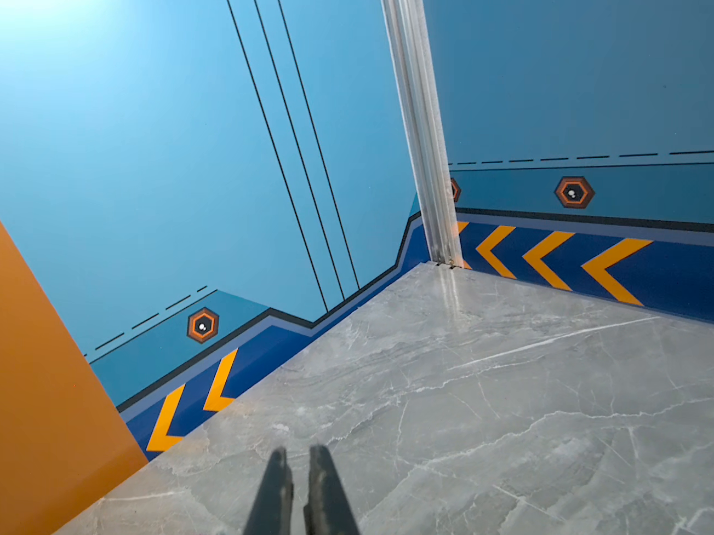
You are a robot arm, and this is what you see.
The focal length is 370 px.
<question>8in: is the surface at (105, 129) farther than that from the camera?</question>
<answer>Yes.</answer>
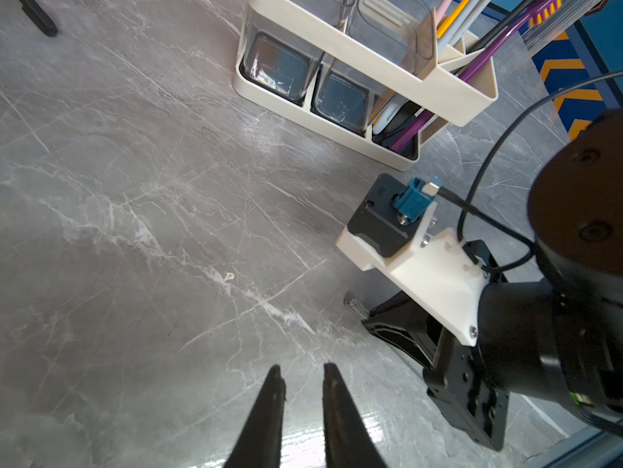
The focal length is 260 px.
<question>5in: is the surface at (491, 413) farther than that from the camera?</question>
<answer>Yes.</answer>
